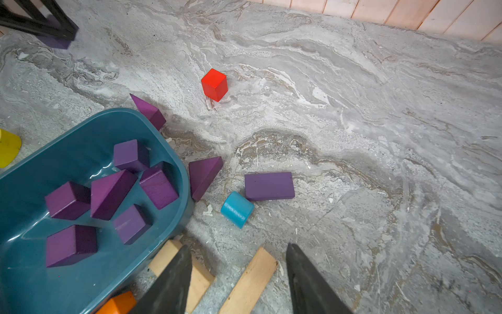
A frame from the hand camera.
Question: How far should you strafe to line up with the red cube seen at (215, 86)?
Answer: 4.2cm left.

Question: Where along the depth axis is the purple brick seen at (68, 201), counting from the camera?
Answer: About 20.6cm.

Question: Gripper fingertips — closer to the purple cube seen at (131, 224) or the teal storage bin seen at (70, 289)?
Answer: The purple cube.

Question: What side-to-side motion aligns the claw with the purple brick seen at (68, 201)?
Answer: 20.3cm left.

Question: Robot, how far forward along the tool axis is the red cube seen at (215, 86) from your fingertips?
Answer: About 22.2cm.

